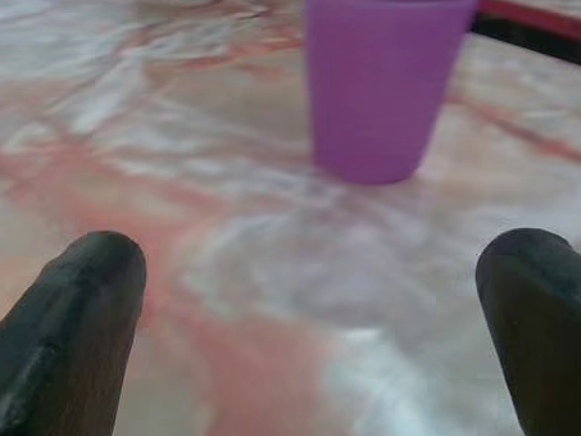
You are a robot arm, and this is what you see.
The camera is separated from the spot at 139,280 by 0.10 metres.
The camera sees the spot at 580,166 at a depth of 0.27 metres.
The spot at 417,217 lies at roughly 0.22 metres from the camera.
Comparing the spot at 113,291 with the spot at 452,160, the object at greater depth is the spot at 452,160.
